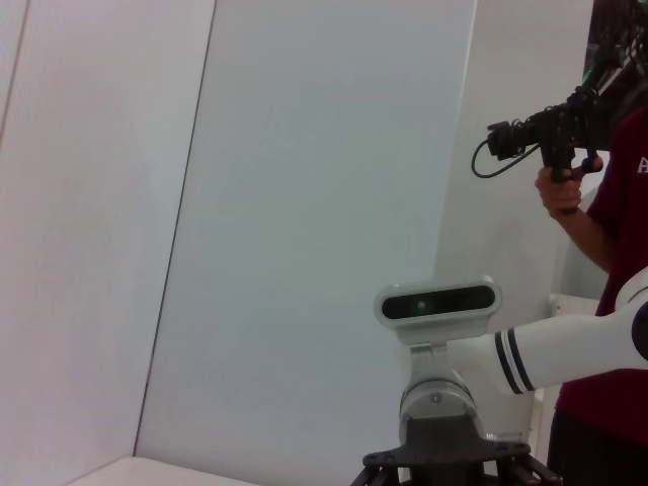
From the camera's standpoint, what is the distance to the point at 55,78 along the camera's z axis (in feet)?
2.036

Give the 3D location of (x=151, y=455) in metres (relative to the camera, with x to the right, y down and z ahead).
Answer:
(-0.245, 0.311, 0.922)

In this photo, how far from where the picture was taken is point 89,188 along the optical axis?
2.322 feet

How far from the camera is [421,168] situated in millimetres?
891

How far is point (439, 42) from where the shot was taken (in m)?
0.902

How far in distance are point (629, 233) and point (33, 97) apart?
3.215ft

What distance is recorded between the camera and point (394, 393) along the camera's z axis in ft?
2.891

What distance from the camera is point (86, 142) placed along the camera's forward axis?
68.9 centimetres

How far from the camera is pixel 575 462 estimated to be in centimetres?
109.7

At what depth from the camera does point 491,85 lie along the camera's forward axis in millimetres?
1824

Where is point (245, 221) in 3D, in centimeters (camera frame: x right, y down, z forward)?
(-10.7, -3.7, 92.4)

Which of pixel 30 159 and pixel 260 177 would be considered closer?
pixel 30 159

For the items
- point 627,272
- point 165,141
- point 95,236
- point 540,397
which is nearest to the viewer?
point 95,236

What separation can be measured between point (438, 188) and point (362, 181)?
10.9 centimetres

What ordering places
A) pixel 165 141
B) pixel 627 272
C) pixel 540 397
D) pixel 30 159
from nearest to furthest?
pixel 30 159, pixel 165 141, pixel 627 272, pixel 540 397

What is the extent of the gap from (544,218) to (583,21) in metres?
0.580

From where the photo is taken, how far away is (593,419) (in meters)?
1.075

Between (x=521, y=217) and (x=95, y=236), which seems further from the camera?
(x=521, y=217)

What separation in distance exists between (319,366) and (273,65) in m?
0.455

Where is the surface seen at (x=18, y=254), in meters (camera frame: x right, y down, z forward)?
(-0.291, 0.009, 0.608)

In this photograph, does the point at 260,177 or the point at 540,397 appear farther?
the point at 540,397

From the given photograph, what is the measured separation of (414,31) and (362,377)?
50.9cm

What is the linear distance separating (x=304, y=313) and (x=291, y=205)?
6.37 inches
